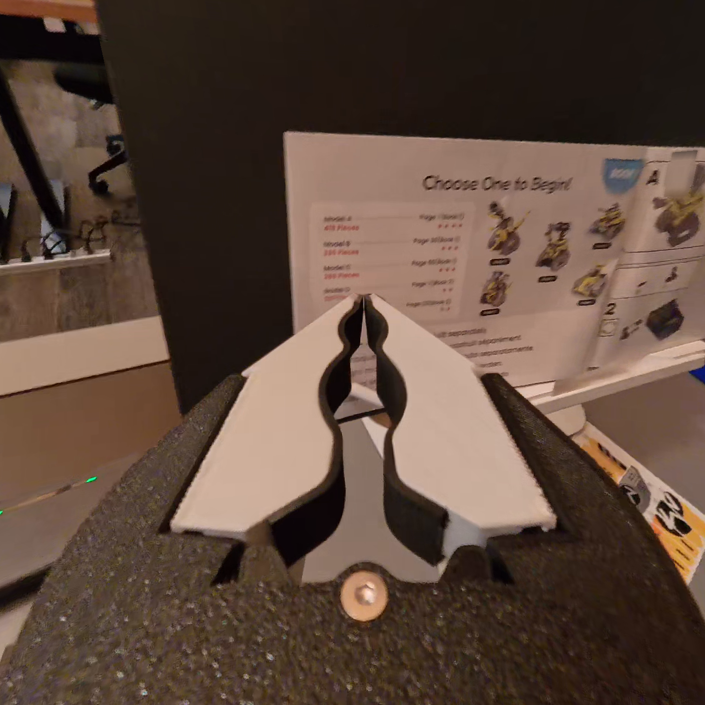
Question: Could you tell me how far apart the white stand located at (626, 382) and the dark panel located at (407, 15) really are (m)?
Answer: Roughly 0.237 metres

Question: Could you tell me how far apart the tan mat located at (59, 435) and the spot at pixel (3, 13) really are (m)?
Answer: Roughly 1.202 metres

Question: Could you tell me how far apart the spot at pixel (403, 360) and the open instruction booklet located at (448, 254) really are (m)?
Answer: Roughly 0.087 metres

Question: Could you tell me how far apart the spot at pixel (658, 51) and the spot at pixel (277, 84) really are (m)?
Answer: Roughly 0.176 metres

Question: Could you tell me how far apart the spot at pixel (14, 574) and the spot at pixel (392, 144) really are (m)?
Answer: Roughly 0.311 metres

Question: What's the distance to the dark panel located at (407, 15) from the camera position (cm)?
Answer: Roughly 12.5 centimetres

